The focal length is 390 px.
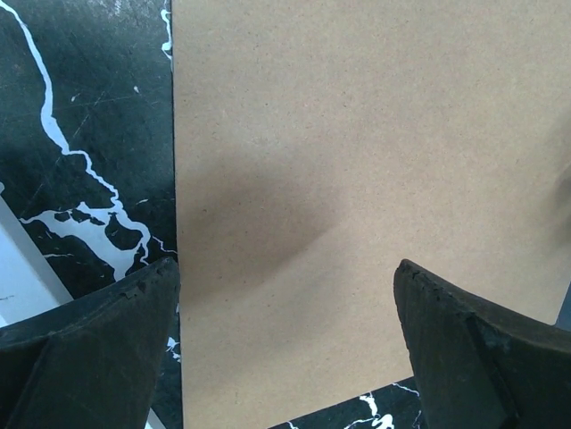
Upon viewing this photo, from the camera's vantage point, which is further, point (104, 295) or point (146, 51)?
point (146, 51)

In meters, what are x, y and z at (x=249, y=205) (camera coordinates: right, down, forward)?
(-0.014, -0.004, 0.155)

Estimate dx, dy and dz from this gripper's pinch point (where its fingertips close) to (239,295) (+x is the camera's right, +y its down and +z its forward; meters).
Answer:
(-0.020, 0.016, 0.019)

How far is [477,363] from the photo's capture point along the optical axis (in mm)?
82

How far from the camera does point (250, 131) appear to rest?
14.4 cm

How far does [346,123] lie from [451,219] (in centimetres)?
9.2

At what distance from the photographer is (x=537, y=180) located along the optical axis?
0.235 m

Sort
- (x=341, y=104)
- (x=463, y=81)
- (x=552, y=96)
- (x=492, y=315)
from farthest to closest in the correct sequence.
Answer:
(x=552, y=96), (x=463, y=81), (x=341, y=104), (x=492, y=315)

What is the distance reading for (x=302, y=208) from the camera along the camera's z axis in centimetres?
16.6

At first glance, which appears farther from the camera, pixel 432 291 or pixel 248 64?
pixel 248 64

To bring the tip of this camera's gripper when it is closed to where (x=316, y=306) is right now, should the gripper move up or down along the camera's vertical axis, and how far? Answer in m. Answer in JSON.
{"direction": "down", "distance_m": 0.026}

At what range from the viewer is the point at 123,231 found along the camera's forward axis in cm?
13.8

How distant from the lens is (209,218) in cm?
14.9

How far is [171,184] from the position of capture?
139 mm

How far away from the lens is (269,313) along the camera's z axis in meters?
0.178

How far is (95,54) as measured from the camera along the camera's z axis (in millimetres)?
116

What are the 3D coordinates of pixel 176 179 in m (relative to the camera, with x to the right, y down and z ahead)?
(-0.039, -0.013, 0.139)

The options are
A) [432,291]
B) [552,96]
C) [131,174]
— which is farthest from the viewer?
[552,96]

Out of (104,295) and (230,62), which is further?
(230,62)

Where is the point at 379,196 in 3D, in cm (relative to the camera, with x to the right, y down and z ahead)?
(4.5, -0.9, 18.3)

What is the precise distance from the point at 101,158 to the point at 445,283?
115 millimetres

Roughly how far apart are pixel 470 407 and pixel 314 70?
12.0 cm

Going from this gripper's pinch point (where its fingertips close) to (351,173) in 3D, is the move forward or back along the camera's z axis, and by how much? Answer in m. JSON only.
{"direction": "forward", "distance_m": 0.022}

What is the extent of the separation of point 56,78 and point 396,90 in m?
0.128

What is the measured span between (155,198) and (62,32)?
57mm

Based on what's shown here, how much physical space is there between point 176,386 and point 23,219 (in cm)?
9.5

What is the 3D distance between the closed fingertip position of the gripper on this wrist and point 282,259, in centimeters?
2.2
